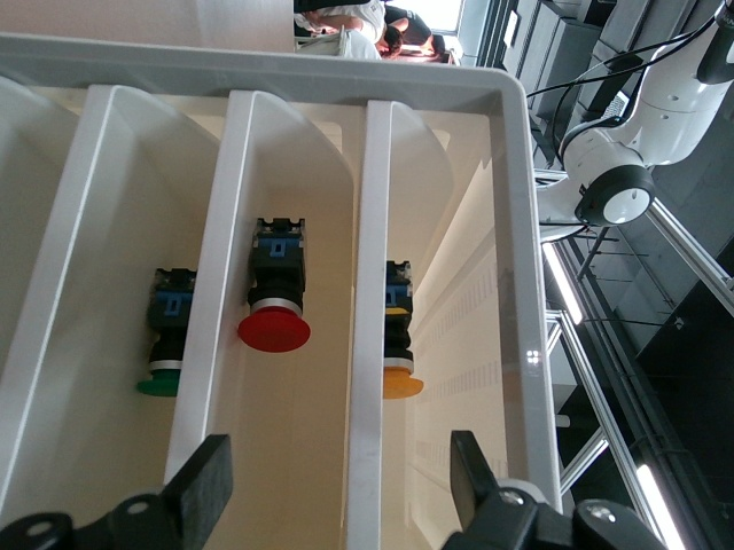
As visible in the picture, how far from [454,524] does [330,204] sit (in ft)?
0.769

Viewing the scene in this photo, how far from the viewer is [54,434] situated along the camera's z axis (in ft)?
0.602

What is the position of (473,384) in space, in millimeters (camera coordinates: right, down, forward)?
(57, 58, 248)

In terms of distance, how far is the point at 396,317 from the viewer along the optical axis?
256 millimetres

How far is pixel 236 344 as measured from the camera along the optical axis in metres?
0.228

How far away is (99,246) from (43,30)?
19.0 cm

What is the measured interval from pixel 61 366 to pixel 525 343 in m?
0.192

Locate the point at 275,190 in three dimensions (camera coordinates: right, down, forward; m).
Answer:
(-0.059, -0.055, 0.275)

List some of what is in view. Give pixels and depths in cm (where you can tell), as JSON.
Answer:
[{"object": "red button", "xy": [274, 309], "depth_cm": 23.8}, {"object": "orange button", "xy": [399, 345], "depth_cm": 25.1}, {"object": "top drawer", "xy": [460, 287]}]

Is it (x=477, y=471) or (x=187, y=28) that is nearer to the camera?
(x=477, y=471)

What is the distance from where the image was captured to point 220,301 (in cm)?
17.9

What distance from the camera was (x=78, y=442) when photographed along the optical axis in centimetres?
20.0

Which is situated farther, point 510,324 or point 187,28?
point 187,28

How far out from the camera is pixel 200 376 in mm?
169

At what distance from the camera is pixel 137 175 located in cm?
23.9

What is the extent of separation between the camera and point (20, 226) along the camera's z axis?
227 millimetres

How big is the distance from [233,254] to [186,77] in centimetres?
9.0

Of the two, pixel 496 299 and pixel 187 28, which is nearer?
pixel 496 299
